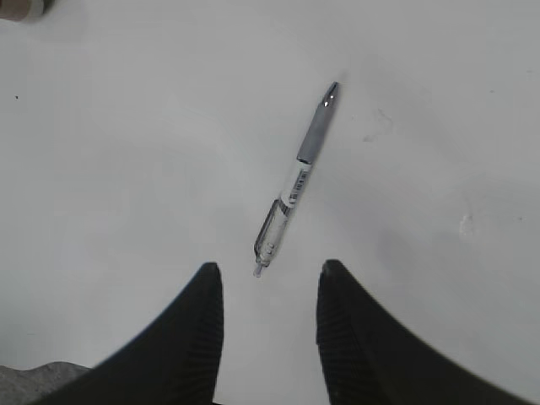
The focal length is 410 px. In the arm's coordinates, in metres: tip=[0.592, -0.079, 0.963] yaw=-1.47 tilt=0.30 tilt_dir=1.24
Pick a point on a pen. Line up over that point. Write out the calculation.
Pen: at (293, 188)
Where the gripper would land: (332, 148)
Offset right in the picture: about -0.025 m
Offset up in the picture: about -0.027 m
Picture right, in the arm's axes = (cos(yaw), sin(yaw)) = (cos(-1.47), sin(-1.47)) = (0.101, -0.995)
Picture up, in the arm's axes = (-sin(yaw), cos(yaw)) = (0.995, 0.101)
Move = offset right * picture right + offset up * picture up = -0.025 * (0.101, -0.995) + (-0.027) * (0.995, 0.101) = (-0.029, 0.022) m
Goal = tip + move = (0.592, -0.079) + (-0.029, 0.022) = (0.563, -0.057) m
Distance to move = sqrt((-0.029)^2 + 0.022^2) = 0.036 m
Already lined up (within 0.02 m)? 0.036 >= 0.02, so no
